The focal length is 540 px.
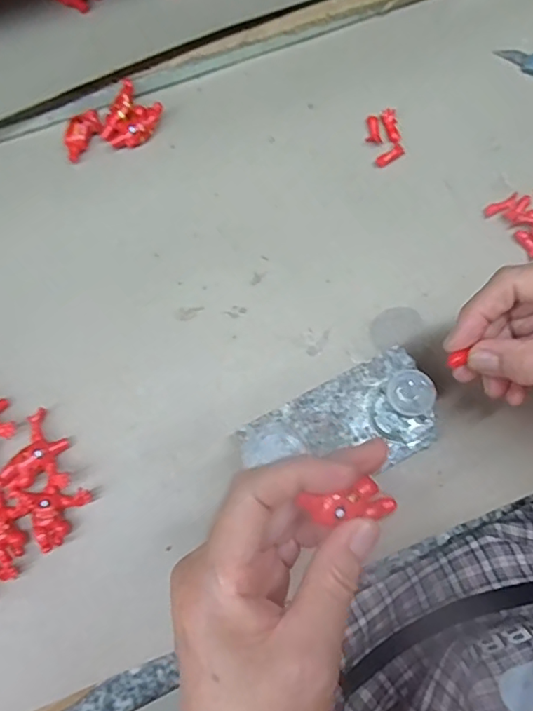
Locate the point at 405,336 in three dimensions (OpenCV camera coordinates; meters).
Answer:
(0.088, -0.012, 0.342)

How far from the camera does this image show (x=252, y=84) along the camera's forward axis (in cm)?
39.3

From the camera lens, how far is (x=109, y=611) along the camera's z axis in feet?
1.014

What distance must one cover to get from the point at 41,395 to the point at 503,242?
31.4 centimetres

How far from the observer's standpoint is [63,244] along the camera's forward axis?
1.198 feet

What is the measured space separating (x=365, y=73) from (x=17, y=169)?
0.257 m

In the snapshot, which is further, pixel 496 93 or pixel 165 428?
pixel 496 93

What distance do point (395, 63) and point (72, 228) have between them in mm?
260

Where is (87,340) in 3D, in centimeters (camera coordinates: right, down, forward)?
(-11.5, -1.0, 34.6)

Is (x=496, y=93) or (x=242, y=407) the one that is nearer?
(x=242, y=407)

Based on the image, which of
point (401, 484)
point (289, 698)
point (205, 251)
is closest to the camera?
point (289, 698)

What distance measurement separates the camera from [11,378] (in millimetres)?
342

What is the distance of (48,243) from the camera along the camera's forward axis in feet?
1.201

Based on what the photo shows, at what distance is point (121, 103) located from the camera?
0.373 m

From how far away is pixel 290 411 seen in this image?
1.032ft

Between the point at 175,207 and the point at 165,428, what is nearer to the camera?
the point at 165,428

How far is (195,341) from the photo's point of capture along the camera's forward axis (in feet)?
1.126

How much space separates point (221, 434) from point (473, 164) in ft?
0.817

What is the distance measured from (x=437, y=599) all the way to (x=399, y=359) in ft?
0.525

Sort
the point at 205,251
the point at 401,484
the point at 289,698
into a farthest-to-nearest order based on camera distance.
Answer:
the point at 205,251, the point at 401,484, the point at 289,698

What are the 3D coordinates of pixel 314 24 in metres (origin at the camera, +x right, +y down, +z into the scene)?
(0.035, -0.240, 0.391)

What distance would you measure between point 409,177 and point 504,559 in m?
0.262

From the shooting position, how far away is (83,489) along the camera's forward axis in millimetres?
314
